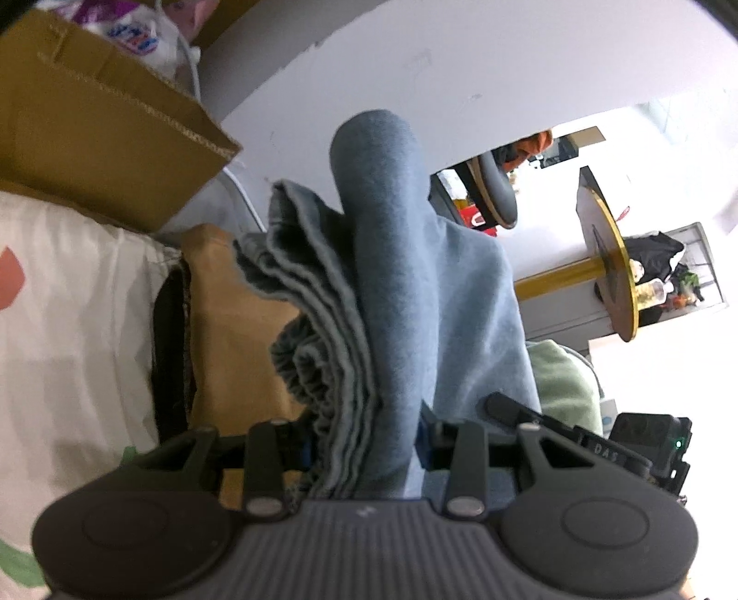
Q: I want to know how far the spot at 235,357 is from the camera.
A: 11.3 in.
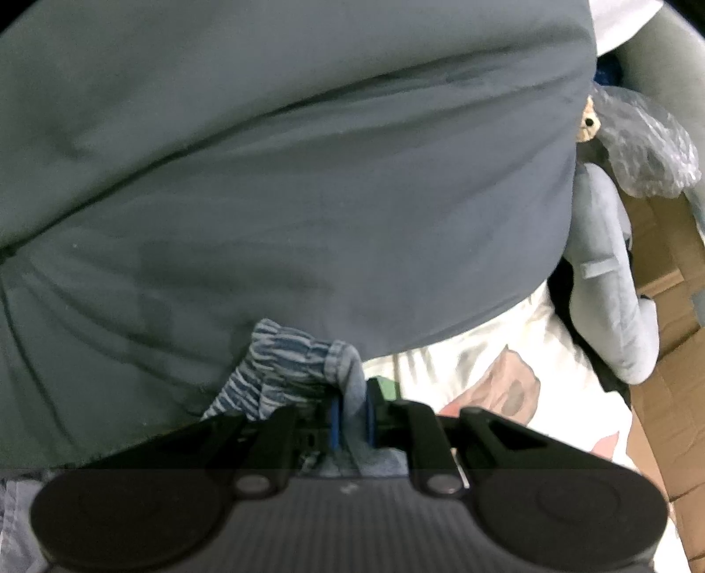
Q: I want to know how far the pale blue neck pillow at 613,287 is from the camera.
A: 10.2 in.
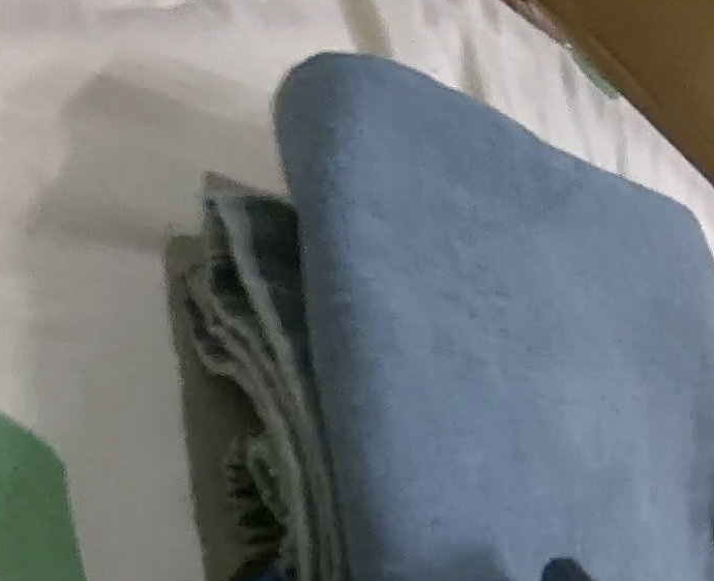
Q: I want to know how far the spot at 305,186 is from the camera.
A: 6.4 in.
